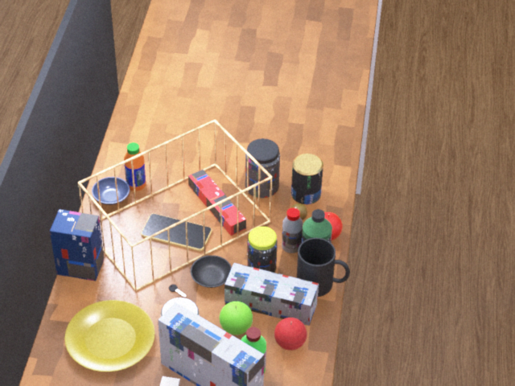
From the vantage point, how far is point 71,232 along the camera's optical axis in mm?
2605

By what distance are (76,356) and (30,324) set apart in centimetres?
66.9

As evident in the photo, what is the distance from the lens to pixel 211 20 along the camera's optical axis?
338.7 cm

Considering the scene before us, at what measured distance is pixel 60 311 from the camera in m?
2.641

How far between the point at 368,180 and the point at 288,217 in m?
1.469

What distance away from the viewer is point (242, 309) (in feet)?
8.430

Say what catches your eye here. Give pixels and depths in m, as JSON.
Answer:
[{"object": "jar", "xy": [262, 249], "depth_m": 2.642}, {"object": "bottle", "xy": [292, 231], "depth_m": 2.717}]

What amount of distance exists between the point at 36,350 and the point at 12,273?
0.424 metres

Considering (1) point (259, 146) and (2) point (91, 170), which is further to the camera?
(2) point (91, 170)

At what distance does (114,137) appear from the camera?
3.039 meters

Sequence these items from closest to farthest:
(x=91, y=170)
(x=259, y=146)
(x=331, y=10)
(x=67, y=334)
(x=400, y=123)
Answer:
1. (x=67, y=334)
2. (x=259, y=146)
3. (x=331, y=10)
4. (x=91, y=170)
5. (x=400, y=123)

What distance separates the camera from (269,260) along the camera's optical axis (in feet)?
8.757

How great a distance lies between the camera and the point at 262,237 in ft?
8.702

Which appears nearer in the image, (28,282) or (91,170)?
(28,282)

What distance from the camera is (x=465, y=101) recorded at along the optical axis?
443.3cm

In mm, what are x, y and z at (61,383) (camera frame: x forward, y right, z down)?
(2505, -417, 407)

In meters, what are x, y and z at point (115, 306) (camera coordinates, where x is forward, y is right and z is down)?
(2.637, -0.318, 0.255)

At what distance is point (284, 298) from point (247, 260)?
168mm
